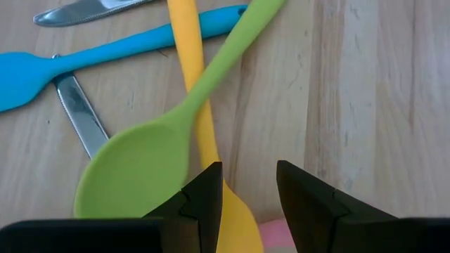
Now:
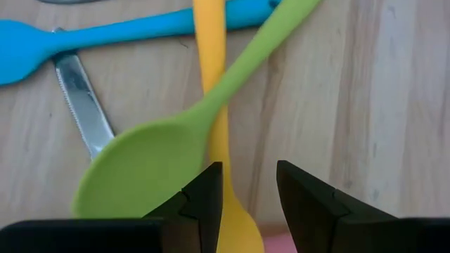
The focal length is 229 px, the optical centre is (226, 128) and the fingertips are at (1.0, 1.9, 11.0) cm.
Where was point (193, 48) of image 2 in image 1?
[173, 56]
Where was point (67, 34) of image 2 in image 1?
[64, 58]
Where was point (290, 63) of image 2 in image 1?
[260, 64]
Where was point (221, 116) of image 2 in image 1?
[204, 112]
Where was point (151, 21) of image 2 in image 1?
[134, 38]
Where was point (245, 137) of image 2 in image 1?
[222, 133]
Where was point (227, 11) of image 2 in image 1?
[201, 22]
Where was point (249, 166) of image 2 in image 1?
[227, 158]
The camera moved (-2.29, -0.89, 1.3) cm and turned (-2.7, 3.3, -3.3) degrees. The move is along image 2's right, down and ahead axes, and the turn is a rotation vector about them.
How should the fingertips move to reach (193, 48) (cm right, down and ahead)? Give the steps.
Match in image 1: (173, 56)
Lens distortion: small
With the camera's turn undone = (173, 56) rotated by (2.7, -3.3, 3.3) degrees = (163, 39)
Disparity in x = 163 - 193 = -30 px
Pixels from centre = 163 - 226 = -63 px
Depth = (focal length * move right - pixels from centre * move ahead) / disparity = (229 * (-2.29) - (-63) * 1.3) / (-30) = (-524.41 - (-81.9)) / (-30) = -442.51 / (-30) = 14.8 cm
Right of the camera = (x - centre x) * depth / focal length = (193 - 226) * 14.8 / 229 = -2.1 cm
Down from the camera = (y - centre y) * depth / focal length = (48 - 128) * 14.8 / 229 = -5.2 cm
From the fingertips = (right, down, depth) - fingertips = (-2.1, -5.2, 14.8) - (1.0, 1.9, 11.0) = (-3.1, -7.1, 3.8) cm
If I closed now, would that point be between the fingertips? no
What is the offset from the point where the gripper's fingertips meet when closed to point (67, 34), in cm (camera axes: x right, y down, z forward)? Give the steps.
Match in image 1: (64, 58)
Lens distortion: small
With the camera's turn undone = (64, 58) rotated by (2.7, -3.3, 3.3) degrees = (45, 32)
Disparity in x = 45 - 67 = -22 px
Pixels from centre = 45 - 226 = -181 px
Depth = (focal length * move right - pixels from centre * move ahead) / disparity = (229 * (-2.29) - (-181) * 1.3) / (-22) = (-524.41 - (-235.3)) / (-22) = -289.11 / (-22) = 13.1 cm
Right of the camera ~ -9.2 cm
Down from the camera ~ -5.5 cm
From the fingertips = (right, down, depth) - fingertips = (-9.2, -5.5, 13.1) - (1.0, 1.9, 11.0) = (-10.2, -7.4, 2.1) cm
If I closed now, would that point be between the fingertips? no
